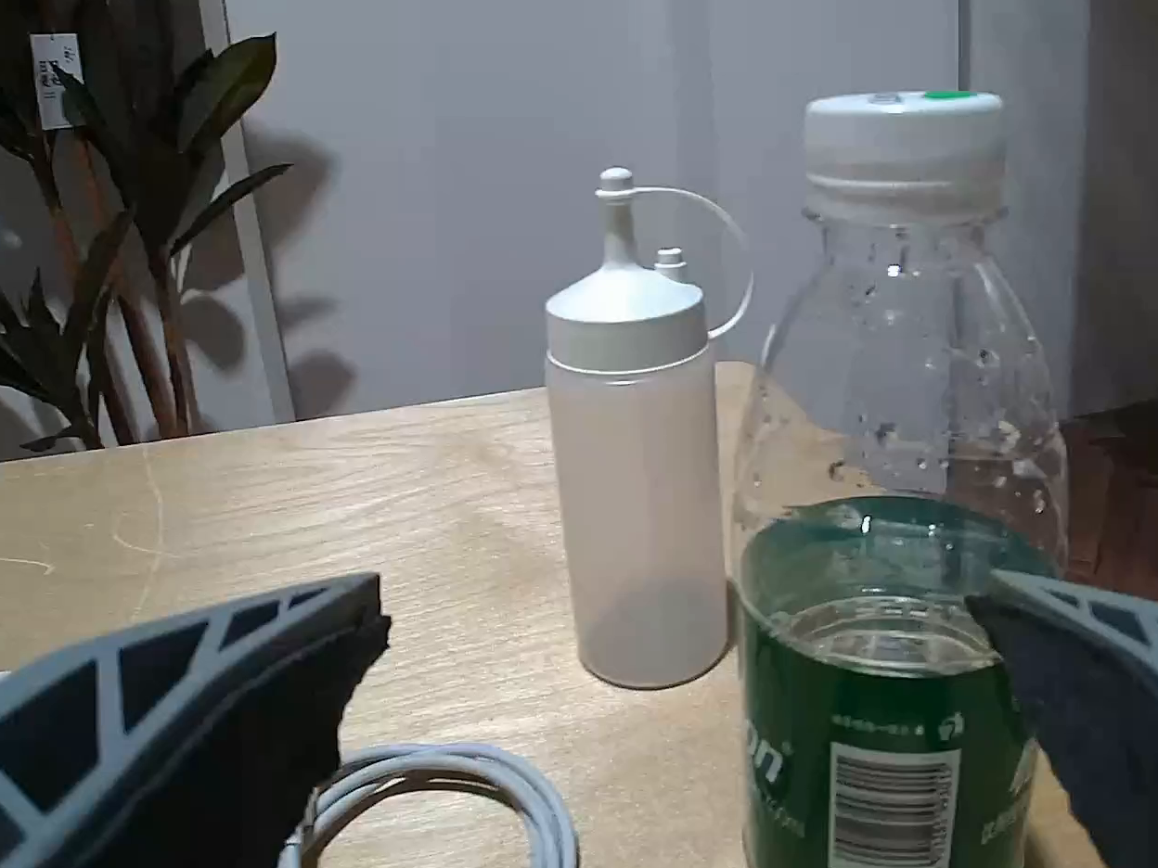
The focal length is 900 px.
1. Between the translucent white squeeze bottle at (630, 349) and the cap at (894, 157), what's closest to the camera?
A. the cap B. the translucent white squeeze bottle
A
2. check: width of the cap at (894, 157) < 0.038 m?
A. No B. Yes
B
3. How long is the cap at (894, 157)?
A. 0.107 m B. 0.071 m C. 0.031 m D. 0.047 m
C
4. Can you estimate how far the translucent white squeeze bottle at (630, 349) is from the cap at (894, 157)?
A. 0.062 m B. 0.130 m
B
